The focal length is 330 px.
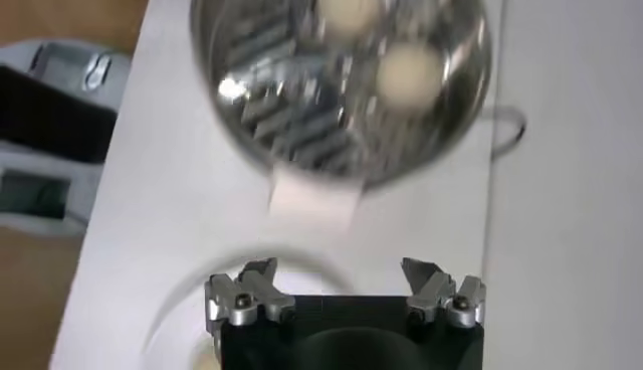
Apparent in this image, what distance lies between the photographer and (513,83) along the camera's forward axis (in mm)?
575

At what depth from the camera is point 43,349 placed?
1.049 m

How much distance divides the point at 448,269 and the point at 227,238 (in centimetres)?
34.5

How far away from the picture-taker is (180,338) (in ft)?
1.464

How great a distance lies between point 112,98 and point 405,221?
0.993 metres

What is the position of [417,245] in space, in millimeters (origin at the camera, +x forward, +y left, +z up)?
(518, -145, -93)

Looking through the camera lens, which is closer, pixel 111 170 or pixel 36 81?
pixel 111 170

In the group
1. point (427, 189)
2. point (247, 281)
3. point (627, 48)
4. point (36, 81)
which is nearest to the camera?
point (247, 281)

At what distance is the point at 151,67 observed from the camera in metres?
0.492

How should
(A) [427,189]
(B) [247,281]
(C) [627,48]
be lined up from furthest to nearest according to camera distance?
(C) [627,48] > (A) [427,189] > (B) [247,281]

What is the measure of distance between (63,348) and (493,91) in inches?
29.78

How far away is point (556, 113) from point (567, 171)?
0.105 metres

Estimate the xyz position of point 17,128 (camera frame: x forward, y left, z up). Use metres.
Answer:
(0.725, 0.683, 0.129)

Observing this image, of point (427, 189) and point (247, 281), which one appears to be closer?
point (247, 281)

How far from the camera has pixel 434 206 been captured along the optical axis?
53.0 cm

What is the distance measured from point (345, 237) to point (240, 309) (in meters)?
0.367

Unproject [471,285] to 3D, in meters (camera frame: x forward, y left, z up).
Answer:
(0.169, -0.075, -0.051)

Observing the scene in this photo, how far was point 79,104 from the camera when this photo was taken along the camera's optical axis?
0.881 m

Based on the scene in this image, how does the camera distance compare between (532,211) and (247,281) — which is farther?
(532,211)

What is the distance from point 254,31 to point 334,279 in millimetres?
348

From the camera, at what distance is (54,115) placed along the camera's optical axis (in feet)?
2.615

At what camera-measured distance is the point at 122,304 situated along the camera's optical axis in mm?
444

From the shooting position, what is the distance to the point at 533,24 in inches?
23.50
